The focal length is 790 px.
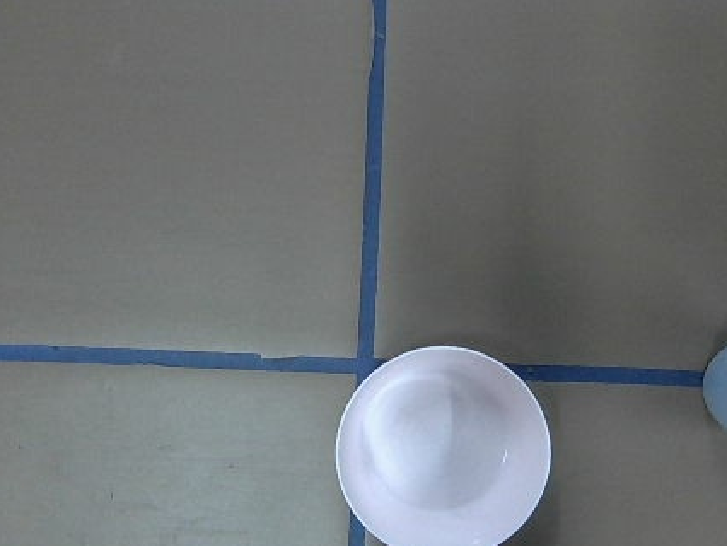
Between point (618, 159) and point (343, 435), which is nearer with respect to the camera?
point (343, 435)

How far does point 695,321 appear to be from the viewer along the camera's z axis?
0.48 meters

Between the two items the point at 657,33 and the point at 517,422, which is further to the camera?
the point at 657,33

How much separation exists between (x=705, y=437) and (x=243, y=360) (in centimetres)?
28.7

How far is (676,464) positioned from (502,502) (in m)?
0.12

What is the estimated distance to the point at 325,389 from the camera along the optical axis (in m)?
0.48

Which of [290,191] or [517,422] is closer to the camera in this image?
[517,422]

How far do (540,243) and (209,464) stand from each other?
24.4 centimetres

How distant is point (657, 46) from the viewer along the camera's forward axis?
0.49m

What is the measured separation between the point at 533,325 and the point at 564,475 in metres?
0.09

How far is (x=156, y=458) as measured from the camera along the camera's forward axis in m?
0.48

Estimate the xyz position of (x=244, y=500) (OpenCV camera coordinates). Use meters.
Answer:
(-0.073, 0.140, 0.480)

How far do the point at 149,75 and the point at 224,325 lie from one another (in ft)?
0.52

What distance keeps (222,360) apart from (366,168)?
147 mm

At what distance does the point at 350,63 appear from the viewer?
19.40 inches

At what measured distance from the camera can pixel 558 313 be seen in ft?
1.58

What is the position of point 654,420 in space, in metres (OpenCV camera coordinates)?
(0.178, 0.090, 0.477)

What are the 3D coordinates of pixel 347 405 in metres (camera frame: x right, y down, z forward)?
(-0.010, 0.081, 0.482)

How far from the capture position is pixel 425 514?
1.541 ft

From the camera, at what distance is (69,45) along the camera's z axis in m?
0.50

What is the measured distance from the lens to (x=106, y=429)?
1.587 feet
